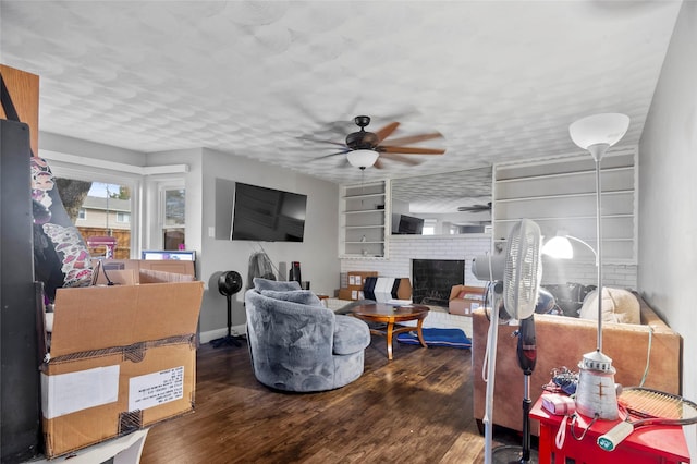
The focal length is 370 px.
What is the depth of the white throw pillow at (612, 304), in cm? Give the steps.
Opposite edges: (582, 302), (641, 309)
Real span ≈ 36.4 cm
Span in pixels = √((641 − 582)² + (309 − 302)²) = 59 px
Depth = focal length × real span / span in pixels = 370 × 36.4 / 59 = 228.3 cm
